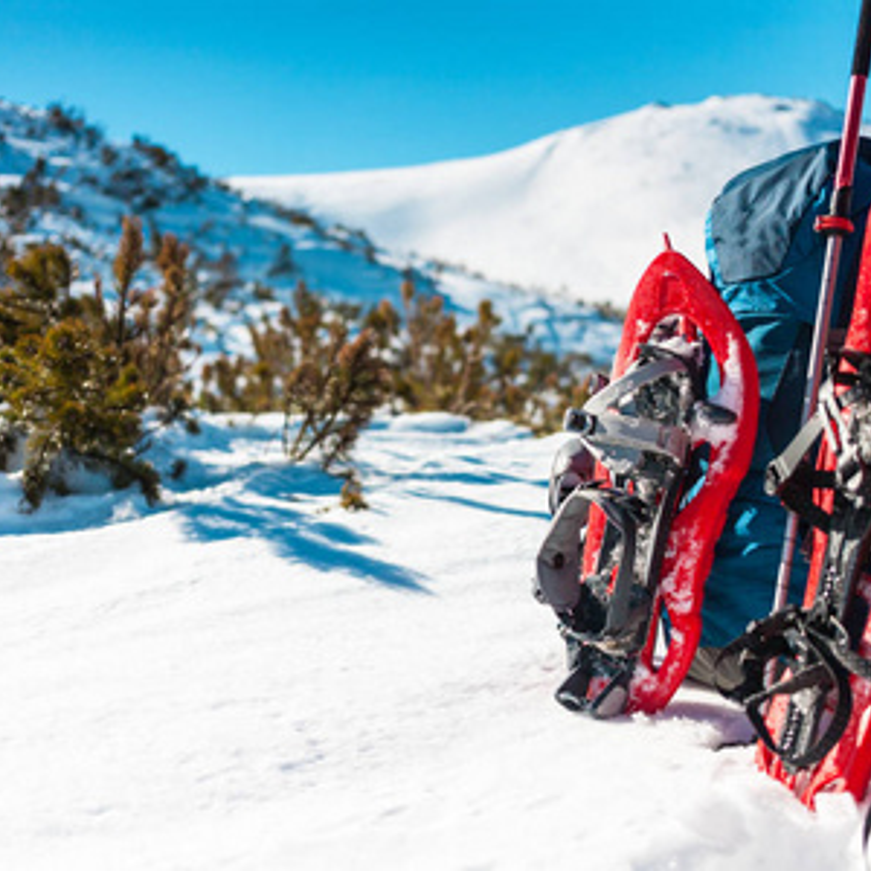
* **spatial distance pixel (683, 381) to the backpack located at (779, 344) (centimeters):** 12.3
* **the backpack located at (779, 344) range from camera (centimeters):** 111.7
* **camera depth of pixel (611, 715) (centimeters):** 106.4
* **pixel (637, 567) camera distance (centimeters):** 107.9
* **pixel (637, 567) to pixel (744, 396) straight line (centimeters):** 21.9
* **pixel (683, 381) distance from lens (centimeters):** 110.0
